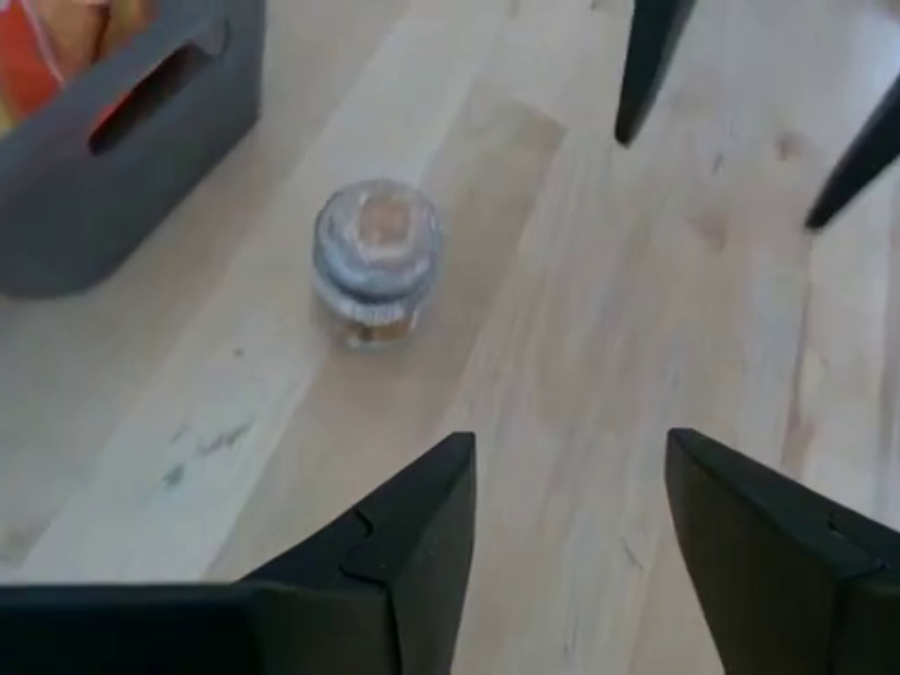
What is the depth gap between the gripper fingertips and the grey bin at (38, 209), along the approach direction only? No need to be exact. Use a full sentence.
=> The axial distance from the jaws to the grey bin is 60 millimetres.
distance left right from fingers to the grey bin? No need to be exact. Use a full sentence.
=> The left/right gap between the gripper fingers and the grey bin measures 132 millimetres to the left.
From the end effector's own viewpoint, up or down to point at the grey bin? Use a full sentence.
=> To be aimed dead at the grey bin, I should move in my camera view up.
